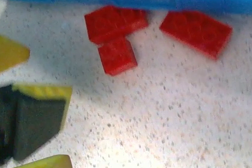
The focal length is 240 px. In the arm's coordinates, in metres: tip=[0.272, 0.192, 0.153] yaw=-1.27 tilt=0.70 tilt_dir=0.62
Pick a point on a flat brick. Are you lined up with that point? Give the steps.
Flat brick: at (196, 32)
Where the gripper would land if lowered straight down: (200, 142)
Error right in the picture ≈ 0.003 m
Error up in the picture ≈ 0.104 m
Picture right, in the arm's axes = (cos(yaw), sin(yaw)) = (cos(-1.27), sin(-1.27)) = (0.296, -0.955)
Picture up, in the arm's axes = (-sin(yaw), cos(yaw)) = (0.955, 0.296)
Move = error right · picture right + error up · picture up = 0.003 · (0.296, -0.955) + 0.104 · (0.955, 0.296) = (0.100, 0.028) m
Goal = tip + move = (0.272, 0.192) + (0.100, 0.028) = (0.372, 0.220) m
Length of the move = √(0.100² + 0.028²) = 0.104 m
Lined up (within 0.02 m)? 0.104 ≥ 0.02, so no
